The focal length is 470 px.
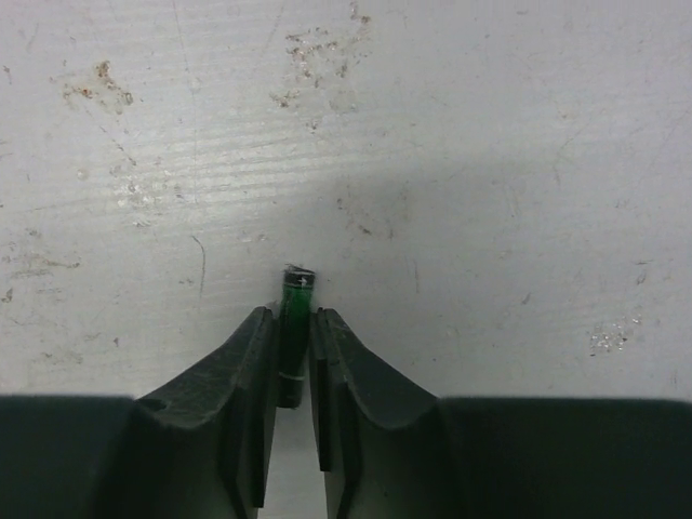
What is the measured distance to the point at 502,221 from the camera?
6.00 inches

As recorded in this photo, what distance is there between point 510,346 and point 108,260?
13.3 cm

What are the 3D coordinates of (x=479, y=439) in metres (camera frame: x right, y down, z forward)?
(0.009, 0.012, 0.033)

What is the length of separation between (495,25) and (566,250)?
73 millimetres

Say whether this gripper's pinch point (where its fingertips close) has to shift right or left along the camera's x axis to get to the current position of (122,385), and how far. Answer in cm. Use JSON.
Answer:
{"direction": "left", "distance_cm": 5.7}

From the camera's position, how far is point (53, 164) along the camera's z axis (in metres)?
0.139

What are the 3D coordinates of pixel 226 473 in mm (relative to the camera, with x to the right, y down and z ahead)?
(-15, 27, 59)

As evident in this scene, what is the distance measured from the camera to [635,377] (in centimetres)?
16.1

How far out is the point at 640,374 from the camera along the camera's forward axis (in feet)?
0.529

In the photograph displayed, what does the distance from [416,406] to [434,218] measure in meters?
0.086

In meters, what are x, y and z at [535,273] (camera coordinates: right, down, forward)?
(0.060, 0.004, 0.155)

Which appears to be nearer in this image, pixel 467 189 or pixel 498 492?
pixel 498 492

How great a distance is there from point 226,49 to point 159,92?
0.025 metres

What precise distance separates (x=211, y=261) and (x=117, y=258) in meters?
0.030

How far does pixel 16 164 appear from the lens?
0.138 metres

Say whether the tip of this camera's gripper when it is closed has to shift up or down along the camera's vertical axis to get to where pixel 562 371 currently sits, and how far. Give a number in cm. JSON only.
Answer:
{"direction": "down", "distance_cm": 1.8}

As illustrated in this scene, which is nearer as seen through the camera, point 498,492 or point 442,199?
point 498,492

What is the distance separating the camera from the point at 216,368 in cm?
9.1

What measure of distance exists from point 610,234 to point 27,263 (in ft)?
0.612

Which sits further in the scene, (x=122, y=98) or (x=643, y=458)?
(x=122, y=98)

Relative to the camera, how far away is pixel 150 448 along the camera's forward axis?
0.124 ft

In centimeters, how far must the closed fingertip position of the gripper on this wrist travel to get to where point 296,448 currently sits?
4.5

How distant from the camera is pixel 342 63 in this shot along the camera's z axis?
0.470 ft

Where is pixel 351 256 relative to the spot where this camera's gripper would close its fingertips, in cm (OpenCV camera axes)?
(1.9, -1.9, 0.1)

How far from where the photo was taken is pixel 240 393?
79mm
